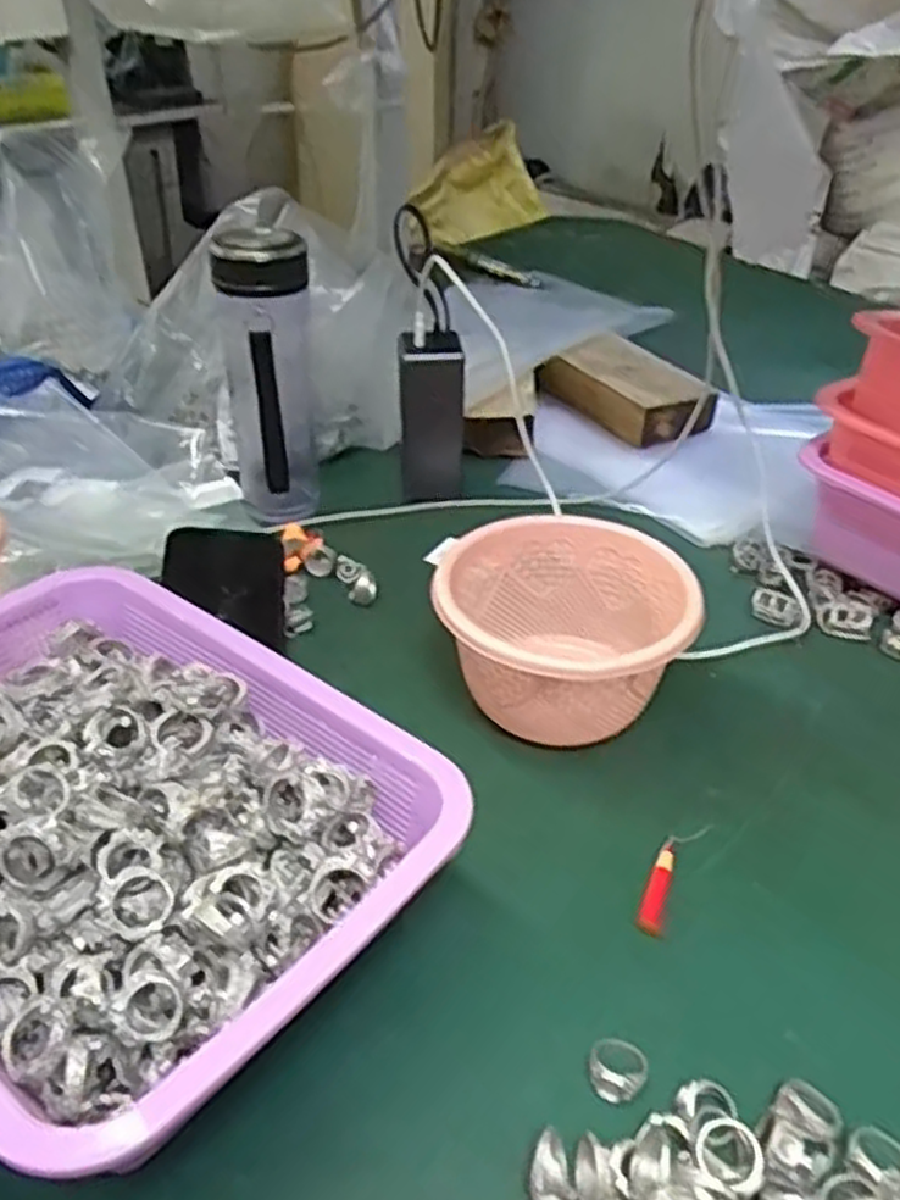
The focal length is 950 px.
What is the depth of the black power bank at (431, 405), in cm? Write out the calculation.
Edges: (431, 331), (431, 501)
True span across the view ≈ 13.5 cm
Apparent span = 501 − 331 = 170 px
Depth = focal length × true span ÷ apparent span = 950 × 13.5 ÷ 170 = 75.4 cm
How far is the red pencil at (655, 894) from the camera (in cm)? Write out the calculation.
Edges: (669, 840), (652, 936)
True span across the view ≈ 4.9 cm
Apparent span = √((669 − 652)² + (936 − 840)²) = 97 px
Depth = focal length × true span ÷ apparent span = 950 × 4.9 ÷ 97 = 48.0 cm
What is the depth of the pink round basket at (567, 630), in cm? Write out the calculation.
Edges: (432, 607), (705, 607)
True span across the view ≈ 16.1 cm
Apparent span = 705 − 432 = 273 px
Depth = focal length × true span ÷ apparent span = 950 × 16.1 ÷ 273 = 56.0 cm
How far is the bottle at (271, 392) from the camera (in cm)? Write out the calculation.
Edges: (257, 226), (271, 525)
True span across the view ≈ 22.5 cm
Apparent span = √((271 − 257)² + (525 − 226)²) = 299 px
Depth = focal length × true span ÷ apparent span = 950 × 22.5 ÷ 299 = 71.5 cm
